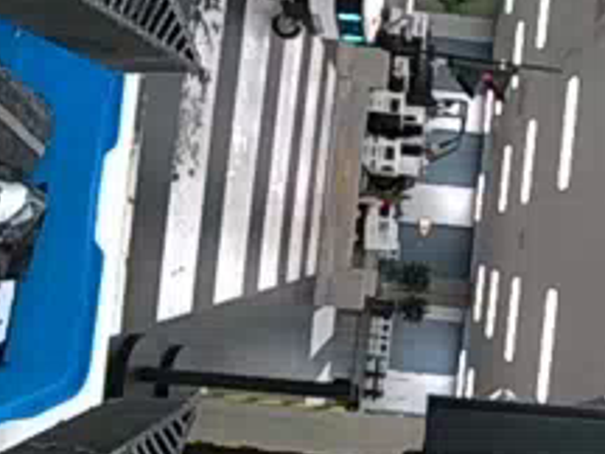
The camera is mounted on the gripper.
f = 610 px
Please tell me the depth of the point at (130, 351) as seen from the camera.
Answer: 8.3 ft
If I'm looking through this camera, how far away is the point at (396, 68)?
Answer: 31.4 ft
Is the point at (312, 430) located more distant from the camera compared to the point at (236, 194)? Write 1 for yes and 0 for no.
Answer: 0
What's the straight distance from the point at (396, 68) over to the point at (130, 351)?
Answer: 26.1 ft
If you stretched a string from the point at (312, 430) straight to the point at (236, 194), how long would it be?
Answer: 4.9 ft
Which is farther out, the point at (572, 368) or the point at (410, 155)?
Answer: the point at (410, 155)
